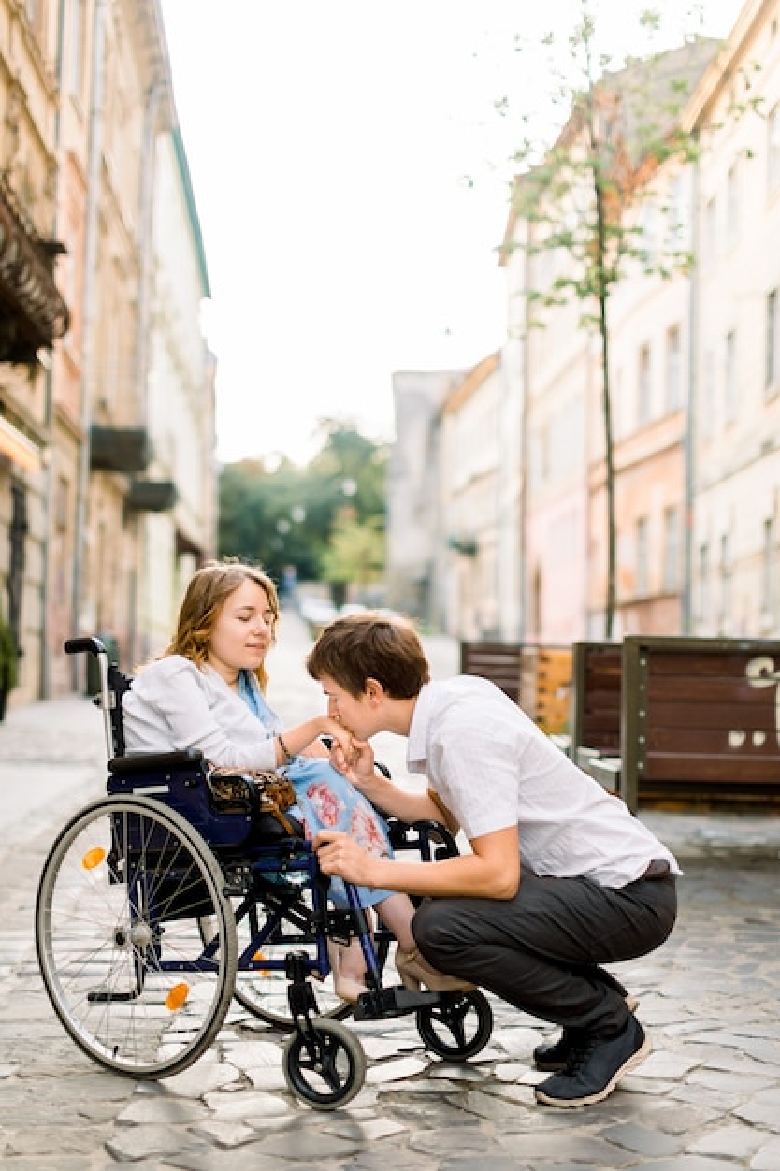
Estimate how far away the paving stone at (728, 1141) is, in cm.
417.6
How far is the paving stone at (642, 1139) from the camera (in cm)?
420.7
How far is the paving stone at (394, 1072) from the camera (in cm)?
485.5
